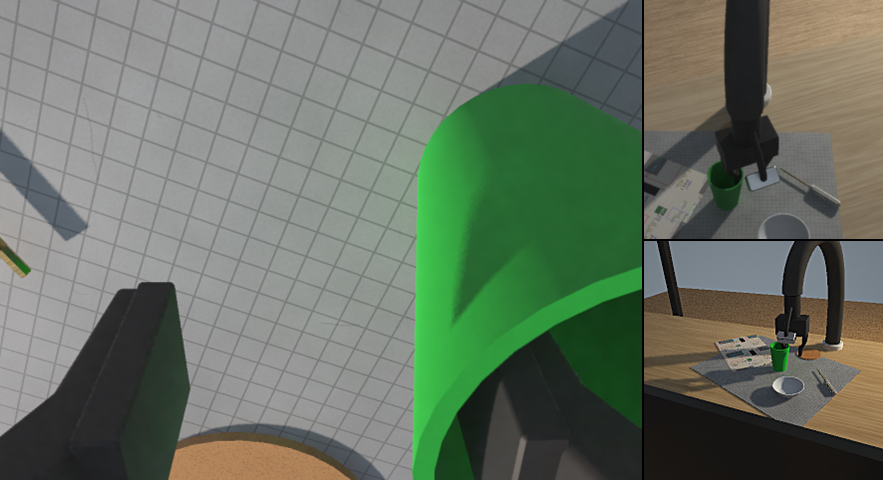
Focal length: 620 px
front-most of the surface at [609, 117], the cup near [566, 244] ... the cup near [566, 244]
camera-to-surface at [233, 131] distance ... 6.5 inches
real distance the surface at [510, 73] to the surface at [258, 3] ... 2.5 inches
